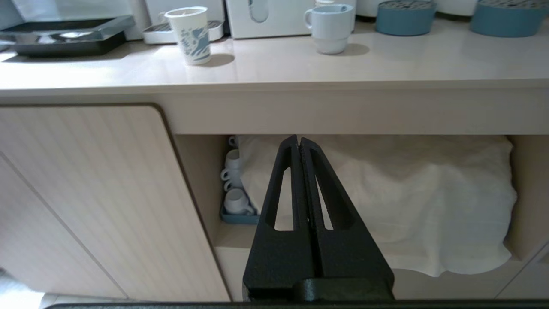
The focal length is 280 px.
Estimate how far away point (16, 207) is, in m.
0.762
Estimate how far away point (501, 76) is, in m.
0.421
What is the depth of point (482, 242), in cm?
71.1
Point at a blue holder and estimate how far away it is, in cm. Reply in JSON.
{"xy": [405, 16], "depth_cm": 58.1}
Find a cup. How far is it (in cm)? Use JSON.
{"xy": [330, 18], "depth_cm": 49.5}
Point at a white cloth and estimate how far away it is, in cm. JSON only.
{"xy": [427, 186], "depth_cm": 68.9}
